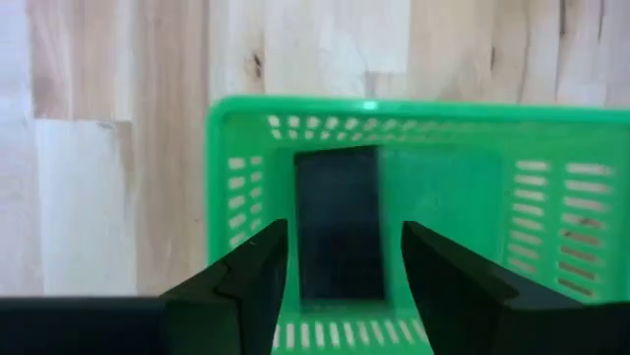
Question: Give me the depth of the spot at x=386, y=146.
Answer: 157 millimeters.

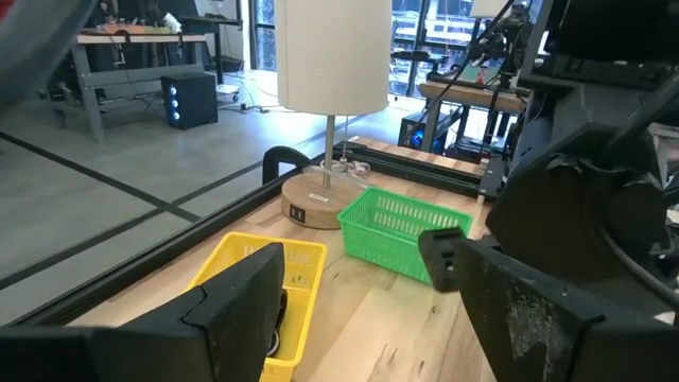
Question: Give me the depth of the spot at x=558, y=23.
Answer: 177 millimeters.

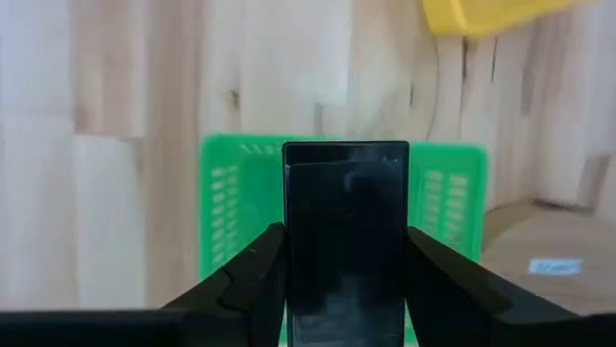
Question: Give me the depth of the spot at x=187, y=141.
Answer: 233 millimeters.

